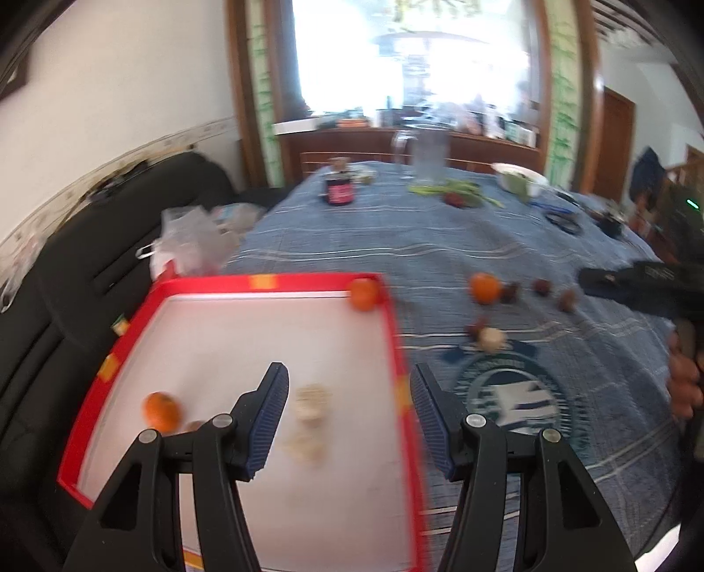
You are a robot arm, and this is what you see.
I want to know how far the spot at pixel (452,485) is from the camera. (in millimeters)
137 millimetres
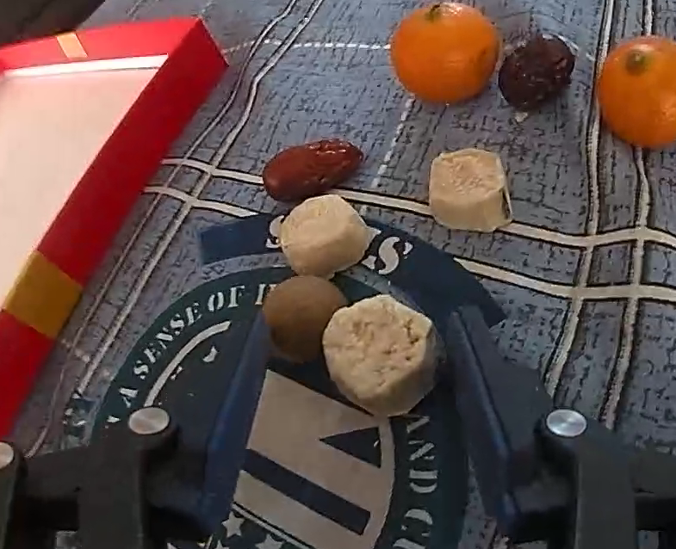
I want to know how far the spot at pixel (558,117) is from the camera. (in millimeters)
145 millimetres
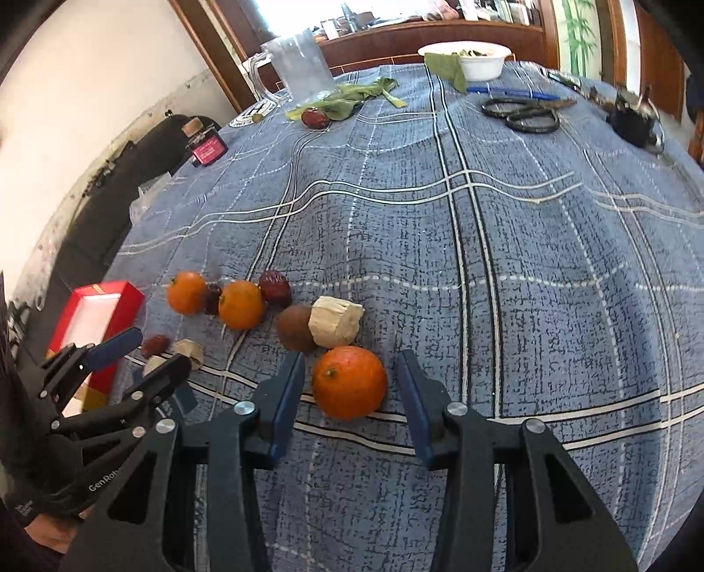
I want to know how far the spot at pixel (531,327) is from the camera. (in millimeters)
110 millimetres
